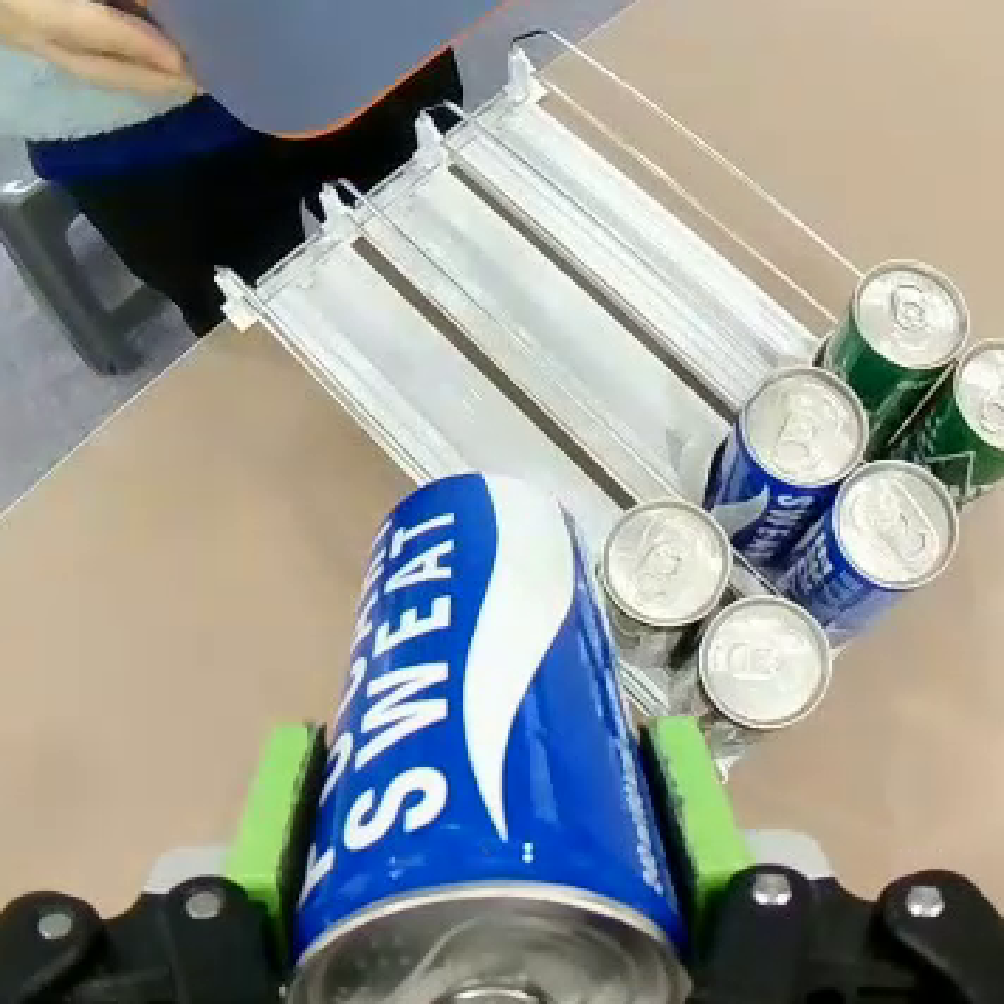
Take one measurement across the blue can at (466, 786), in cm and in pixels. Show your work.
Real size ≈ 4.1 cm
Edge pixels: (325, 779), (646, 796)
Size in the image = √((646 − 325)² + (796 − 779)²) = 321 px
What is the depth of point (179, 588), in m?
0.530
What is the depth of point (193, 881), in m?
0.104
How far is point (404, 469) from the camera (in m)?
0.540
